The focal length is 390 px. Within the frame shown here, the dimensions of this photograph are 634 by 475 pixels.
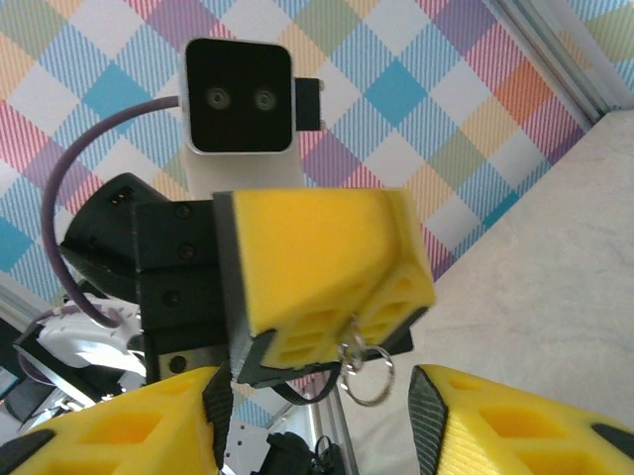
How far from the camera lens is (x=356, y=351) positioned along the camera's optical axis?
0.104 metres

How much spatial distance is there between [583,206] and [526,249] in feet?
0.330

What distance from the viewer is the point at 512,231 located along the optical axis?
66.3 cm

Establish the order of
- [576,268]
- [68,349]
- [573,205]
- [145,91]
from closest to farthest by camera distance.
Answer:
[68,349] → [576,268] → [573,205] → [145,91]

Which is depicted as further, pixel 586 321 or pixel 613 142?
pixel 613 142

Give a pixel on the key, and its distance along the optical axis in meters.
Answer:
(350,344), 0.103 meters

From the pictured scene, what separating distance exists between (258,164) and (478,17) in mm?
722

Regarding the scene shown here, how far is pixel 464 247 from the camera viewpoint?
794mm

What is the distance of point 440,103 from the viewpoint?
28.36 inches

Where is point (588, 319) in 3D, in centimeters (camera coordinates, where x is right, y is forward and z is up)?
(31.7, 44.1, -9.2)

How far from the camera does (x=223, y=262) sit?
108 mm

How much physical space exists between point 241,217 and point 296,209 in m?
0.013

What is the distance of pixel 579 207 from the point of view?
1.899ft

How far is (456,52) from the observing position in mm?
702

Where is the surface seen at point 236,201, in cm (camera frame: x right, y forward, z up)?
(-1.7, 8.7, 0.8)

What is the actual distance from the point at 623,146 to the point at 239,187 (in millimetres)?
685

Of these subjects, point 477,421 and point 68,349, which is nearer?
point 477,421

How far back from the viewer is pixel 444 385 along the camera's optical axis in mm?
77

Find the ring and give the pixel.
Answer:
(370, 384)
